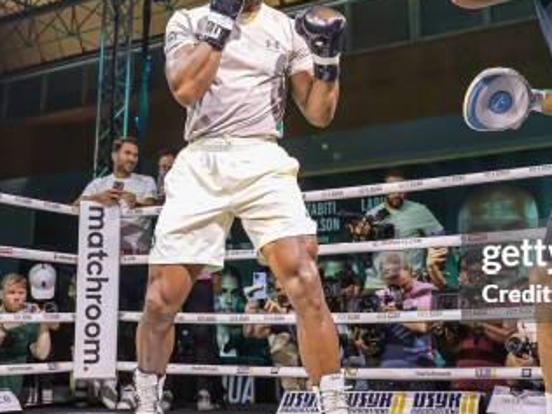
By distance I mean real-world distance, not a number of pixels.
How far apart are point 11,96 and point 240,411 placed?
13.8 meters

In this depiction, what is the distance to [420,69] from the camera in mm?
11012

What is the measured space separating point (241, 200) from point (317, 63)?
1.58ft

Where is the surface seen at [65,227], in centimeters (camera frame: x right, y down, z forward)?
(-363, 34, 1394)

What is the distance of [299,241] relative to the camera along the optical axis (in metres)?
2.32

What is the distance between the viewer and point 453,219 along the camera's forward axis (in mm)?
10155

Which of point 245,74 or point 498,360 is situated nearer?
point 245,74

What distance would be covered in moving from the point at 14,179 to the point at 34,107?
85.9 inches

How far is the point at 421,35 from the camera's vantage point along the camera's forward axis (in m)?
11.6

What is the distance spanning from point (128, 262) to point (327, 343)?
2282 mm

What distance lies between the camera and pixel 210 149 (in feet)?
8.12

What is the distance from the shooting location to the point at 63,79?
1597cm

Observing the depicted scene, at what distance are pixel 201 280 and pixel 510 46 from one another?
6.98 meters

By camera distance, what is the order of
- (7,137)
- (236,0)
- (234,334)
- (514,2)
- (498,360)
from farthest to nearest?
1. (7,137)
2. (514,2)
3. (234,334)
4. (498,360)
5. (236,0)

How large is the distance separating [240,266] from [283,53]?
27.3 ft

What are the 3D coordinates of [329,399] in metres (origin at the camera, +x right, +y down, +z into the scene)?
(0.15, 0.53, 2.17)

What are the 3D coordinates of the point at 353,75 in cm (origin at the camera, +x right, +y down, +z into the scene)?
(119, -202, 1165)

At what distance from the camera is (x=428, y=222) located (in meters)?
5.52

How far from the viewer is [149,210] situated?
14.0 ft

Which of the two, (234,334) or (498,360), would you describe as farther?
(234,334)

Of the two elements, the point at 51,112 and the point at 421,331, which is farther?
the point at 51,112

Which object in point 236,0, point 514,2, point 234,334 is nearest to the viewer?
point 236,0

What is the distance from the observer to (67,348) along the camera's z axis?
19.0ft
